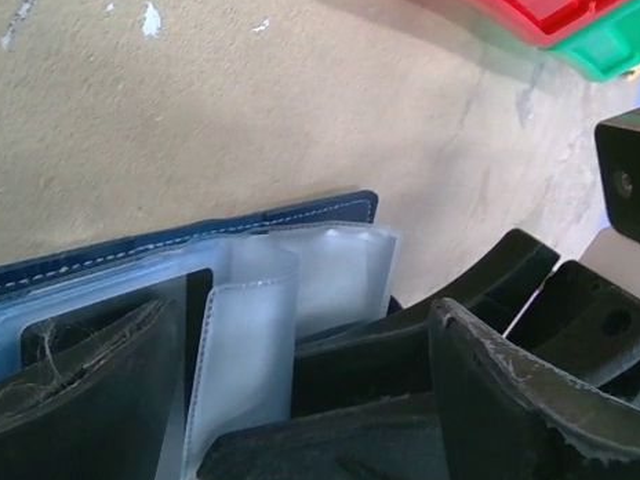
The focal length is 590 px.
Q: Estimate the distance between the camera and the spot at pixel (15, 305).
A) 0.242 meters B) 0.127 meters
A: B
Q: Estimate the distance between the camera and the spot at pixel (432, 0).
A) 0.229 meters B) 0.132 meters C) 0.044 meters D) 0.076 meters
A: A
Q: Estimate the distance between the camera and the spot at pixel (517, 108).
A) 0.638 meters B) 0.341 meters
A: B
Q: Estimate the distance between the camera and the spot at pixel (262, 128).
A) 0.175 meters B) 0.370 meters
A: A
Q: Estimate the distance between the camera and the spot at pixel (163, 366).
A) 0.040 meters B) 0.073 meters C) 0.246 meters D) 0.134 meters
A: D
Q: Estimate the distance between the camera and the spot at pixel (48, 258).
A) 0.061 meters B) 0.133 meters
A: B
